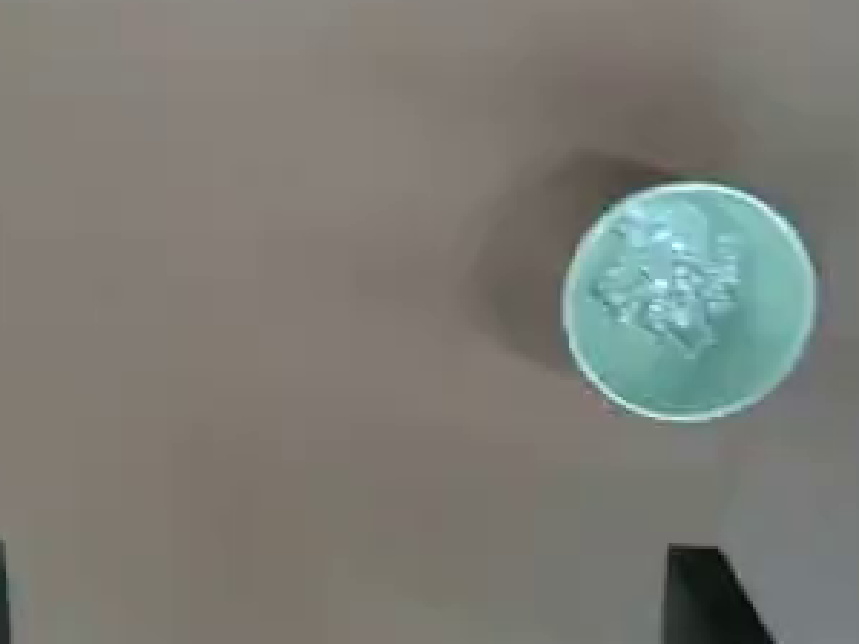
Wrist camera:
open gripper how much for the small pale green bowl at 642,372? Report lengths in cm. Around 12.0 cm
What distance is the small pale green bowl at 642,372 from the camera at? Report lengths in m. Around 0.571 m
